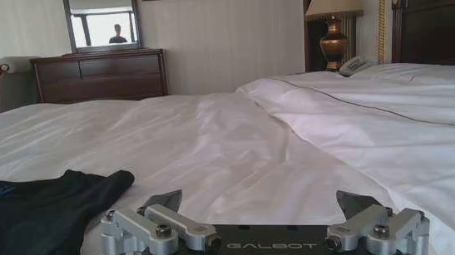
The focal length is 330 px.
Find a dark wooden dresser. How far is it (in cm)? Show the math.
Position in the image: (126, 74)
Edges: (36, 81), (165, 72)
Size in the image = sqrt((165 - 36)**2 + (81 - 72)**2) = 129 px
Actual size ~ 114.9 cm
Distance from the camera = focal length * actual size / size in the image = 330 * 114.9 / 129 = 293.9 cm
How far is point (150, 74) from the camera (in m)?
3.078
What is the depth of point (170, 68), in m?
3.585
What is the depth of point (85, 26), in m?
3.305
